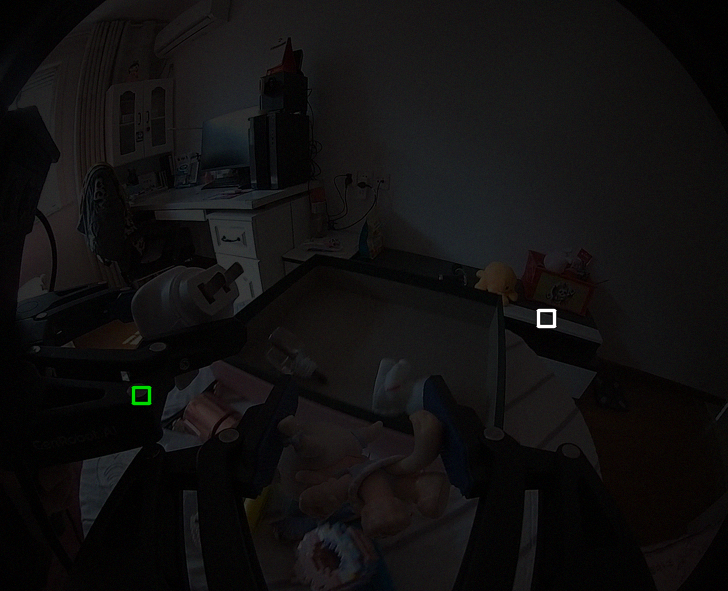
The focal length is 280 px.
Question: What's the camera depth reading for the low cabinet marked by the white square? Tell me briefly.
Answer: 37.3in.

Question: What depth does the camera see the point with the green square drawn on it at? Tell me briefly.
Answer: 2.4in.

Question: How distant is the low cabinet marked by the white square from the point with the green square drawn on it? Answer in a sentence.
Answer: I get 47.5in.

